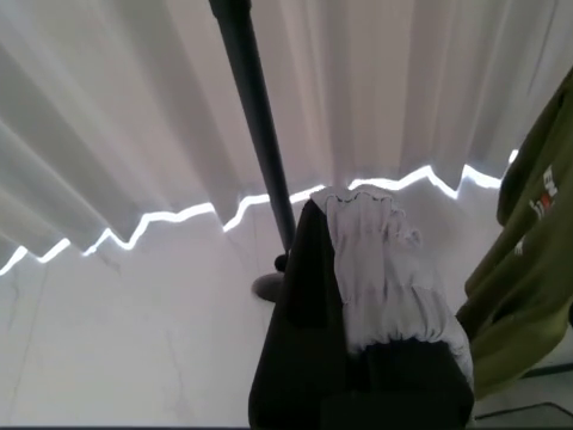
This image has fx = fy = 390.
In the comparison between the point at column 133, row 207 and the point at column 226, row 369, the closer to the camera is the point at column 226, row 369.
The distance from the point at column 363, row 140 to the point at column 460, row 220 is 42 centimeters.
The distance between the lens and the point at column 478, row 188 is 131 centimeters.
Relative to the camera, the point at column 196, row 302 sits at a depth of 125 centimeters.
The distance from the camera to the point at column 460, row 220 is 126 centimeters.
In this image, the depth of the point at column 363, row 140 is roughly 122 centimeters.
